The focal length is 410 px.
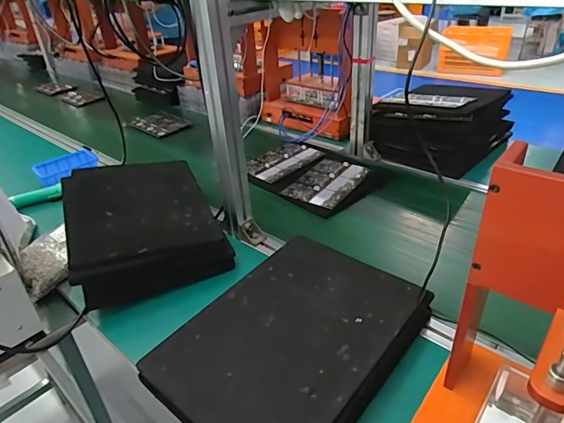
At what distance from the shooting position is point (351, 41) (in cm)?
98.2

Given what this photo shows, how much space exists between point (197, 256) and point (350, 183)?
45.0 centimetres

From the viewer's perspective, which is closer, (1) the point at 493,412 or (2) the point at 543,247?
(2) the point at 543,247

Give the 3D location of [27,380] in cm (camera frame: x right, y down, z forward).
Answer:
(-77.2, 51.2, 125.8)

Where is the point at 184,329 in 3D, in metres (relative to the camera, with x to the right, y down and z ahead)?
(-0.137, 0.166, 0.584)

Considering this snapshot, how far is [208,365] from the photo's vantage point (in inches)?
20.98

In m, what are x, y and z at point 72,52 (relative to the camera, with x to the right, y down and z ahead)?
(-1.111, -0.844, 2.199)

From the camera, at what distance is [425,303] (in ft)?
1.997

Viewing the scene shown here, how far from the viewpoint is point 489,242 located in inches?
13.85

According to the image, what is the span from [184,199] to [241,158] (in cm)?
16.6

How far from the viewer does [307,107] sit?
142.3cm

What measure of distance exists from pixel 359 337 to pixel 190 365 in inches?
8.84

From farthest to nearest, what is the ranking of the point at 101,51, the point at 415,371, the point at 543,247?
the point at 101,51, the point at 415,371, the point at 543,247

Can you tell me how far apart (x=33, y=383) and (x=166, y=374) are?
3.381 feet

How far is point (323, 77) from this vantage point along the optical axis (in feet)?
4.369

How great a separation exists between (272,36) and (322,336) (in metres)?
0.972

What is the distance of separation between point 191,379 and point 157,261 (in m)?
0.228

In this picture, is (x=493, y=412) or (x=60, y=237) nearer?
(x=493, y=412)

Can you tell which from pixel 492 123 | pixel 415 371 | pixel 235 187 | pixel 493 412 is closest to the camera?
pixel 493 412

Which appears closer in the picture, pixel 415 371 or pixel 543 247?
pixel 543 247

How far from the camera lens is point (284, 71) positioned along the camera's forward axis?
155.6cm

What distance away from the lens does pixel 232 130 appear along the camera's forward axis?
741 mm

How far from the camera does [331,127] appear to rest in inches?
48.48
